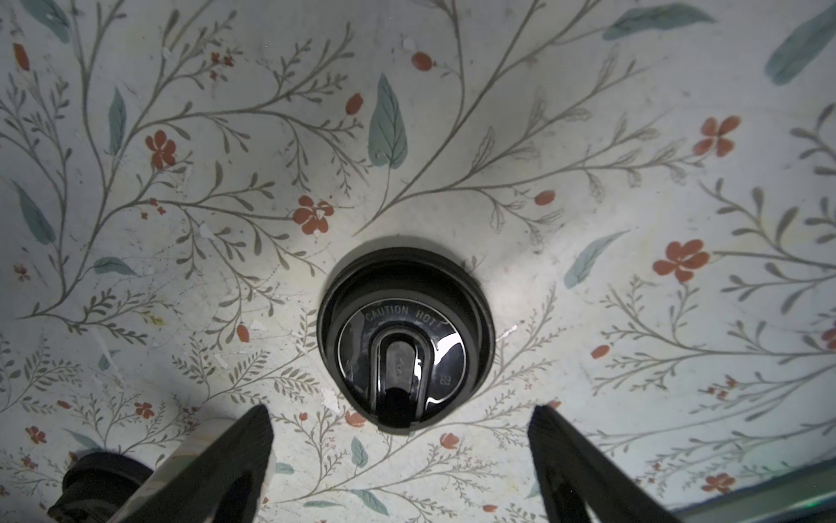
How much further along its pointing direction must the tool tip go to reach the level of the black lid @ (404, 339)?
Roughly 4.2 cm.
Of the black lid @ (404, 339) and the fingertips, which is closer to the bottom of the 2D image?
The fingertips.
